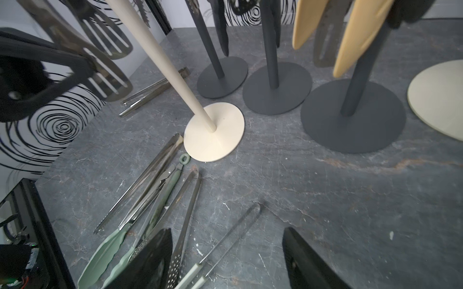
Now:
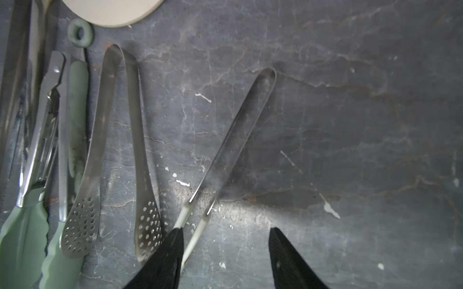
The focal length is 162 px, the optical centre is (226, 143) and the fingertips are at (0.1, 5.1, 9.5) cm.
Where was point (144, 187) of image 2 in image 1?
[179, 246]
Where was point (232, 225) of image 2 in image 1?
out of view
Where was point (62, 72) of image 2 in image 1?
[171, 173]
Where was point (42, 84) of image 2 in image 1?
[161, 175]
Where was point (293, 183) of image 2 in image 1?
[262, 280]
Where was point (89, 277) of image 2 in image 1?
out of view
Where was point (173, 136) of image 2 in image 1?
[204, 221]
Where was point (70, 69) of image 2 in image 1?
[174, 173]
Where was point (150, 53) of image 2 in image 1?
[209, 176]
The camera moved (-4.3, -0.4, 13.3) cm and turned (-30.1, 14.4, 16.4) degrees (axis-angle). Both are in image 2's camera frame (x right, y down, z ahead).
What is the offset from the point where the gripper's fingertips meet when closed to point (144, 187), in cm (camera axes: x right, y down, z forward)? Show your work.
In image 1: (179, 246)
Lens distortion: small, but non-square pixels can throw off triangulation
Depth by eye: about 13.8 cm
Right of the camera: about -7.0 cm
Down from the camera: about 3.5 cm
From the fingertips = (right, down, depth) - fingertips = (-7.0, 3.5, 13.8) - (0.1, 5.1, 9.5) = (-7.1, -1.6, 4.3) cm
Between the fingers? no
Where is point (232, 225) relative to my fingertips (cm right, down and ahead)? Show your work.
In image 1: out of view, so can't triangulate
Depth by eye: about 14.3 cm
Right of the camera: about 0.5 cm
Down from the camera: about 6.8 cm
From the fingertips = (right, down, depth) - fingertips = (0.5, 6.8, 14.3) - (0.1, 5.1, 9.5) = (0.4, 1.7, 4.8) cm
Between the fingers? no
